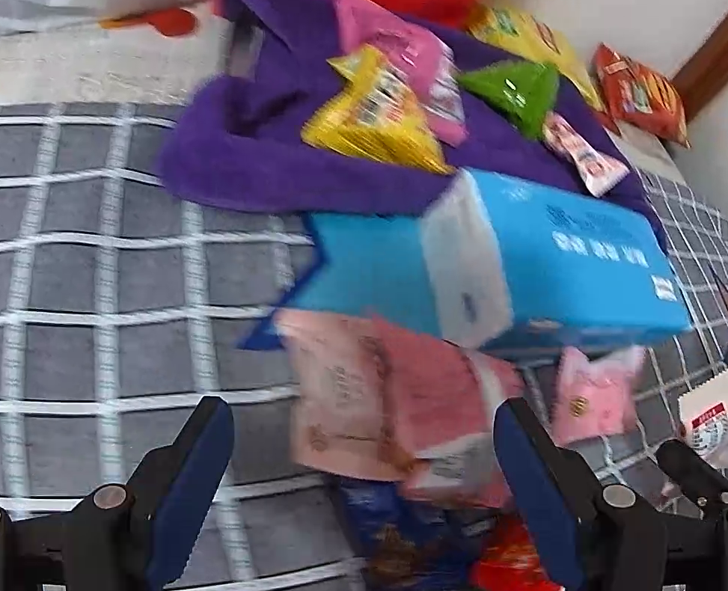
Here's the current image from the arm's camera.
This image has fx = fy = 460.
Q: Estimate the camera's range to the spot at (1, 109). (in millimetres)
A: approximately 187 millimetres
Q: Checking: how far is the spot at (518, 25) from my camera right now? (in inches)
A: approximately 16.0 inches
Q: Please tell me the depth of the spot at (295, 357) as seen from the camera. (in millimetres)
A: approximately 196 millimetres
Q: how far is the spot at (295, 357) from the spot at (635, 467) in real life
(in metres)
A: approximately 0.216 metres
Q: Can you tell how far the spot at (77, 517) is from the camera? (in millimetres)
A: approximately 64 millimetres
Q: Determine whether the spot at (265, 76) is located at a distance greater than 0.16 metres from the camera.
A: yes
